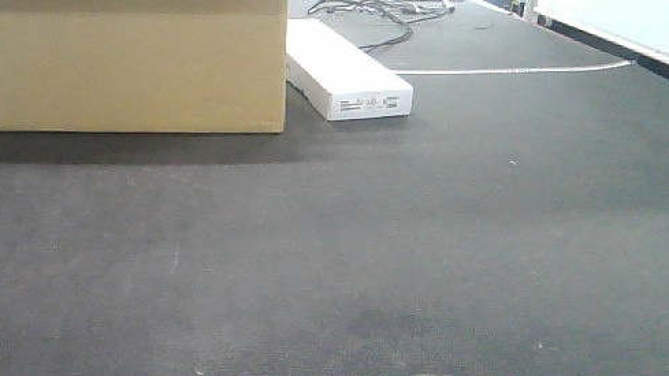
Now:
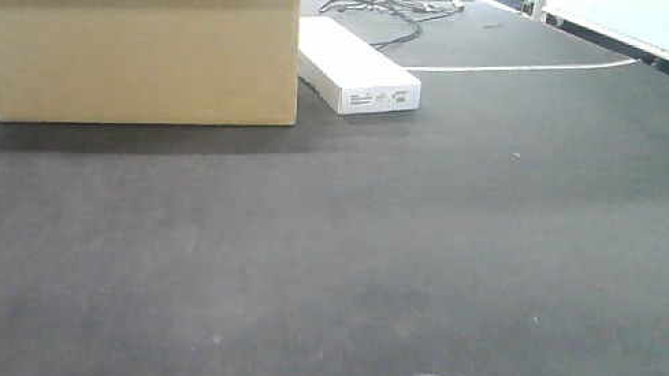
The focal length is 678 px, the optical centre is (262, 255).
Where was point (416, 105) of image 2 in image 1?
[408, 111]
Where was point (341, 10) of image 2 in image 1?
[329, 11]
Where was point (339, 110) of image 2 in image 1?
[329, 116]
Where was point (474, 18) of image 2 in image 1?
[464, 19]
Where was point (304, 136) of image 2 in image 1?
[293, 144]
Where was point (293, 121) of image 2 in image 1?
[281, 128]
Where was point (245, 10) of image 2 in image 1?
[230, 14]
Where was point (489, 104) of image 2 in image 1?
[483, 109]
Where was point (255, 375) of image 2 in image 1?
out of view
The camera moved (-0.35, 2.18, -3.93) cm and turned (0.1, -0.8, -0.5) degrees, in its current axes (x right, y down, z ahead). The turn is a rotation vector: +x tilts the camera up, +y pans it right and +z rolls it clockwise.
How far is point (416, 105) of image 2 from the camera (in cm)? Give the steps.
In image 1: (408, 111)
Lens distortion: small
Without the rotation = (408, 111) rotated by (-0.1, 0.8, 0.5) degrees = (419, 113)
Shift in y = 113 - 105 = 8 px, too small to triangulate
Depth by eye ≈ 111.7 cm
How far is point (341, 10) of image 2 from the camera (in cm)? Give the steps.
In image 1: (329, 11)
Lens distortion: small
Without the rotation = (329, 11) rotated by (-0.1, 0.8, 0.5) degrees = (341, 13)
Shift in y = 13 - 10 = 3 px, too small to triangulate
Depth by eye ≈ 191.1 cm
